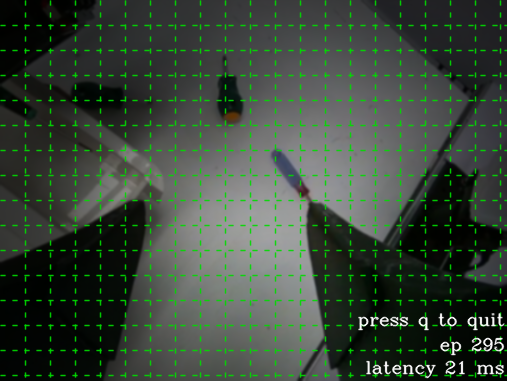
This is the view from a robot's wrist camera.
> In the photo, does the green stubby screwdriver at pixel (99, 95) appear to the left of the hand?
yes
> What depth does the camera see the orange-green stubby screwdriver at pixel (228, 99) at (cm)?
approx. 47.8 cm
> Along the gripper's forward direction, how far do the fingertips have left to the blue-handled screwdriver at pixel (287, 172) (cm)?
approx. 23.3 cm
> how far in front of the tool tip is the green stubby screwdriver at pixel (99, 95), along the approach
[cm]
approx. 26.8 cm
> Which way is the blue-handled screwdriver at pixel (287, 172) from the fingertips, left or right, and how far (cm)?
7.1 cm right
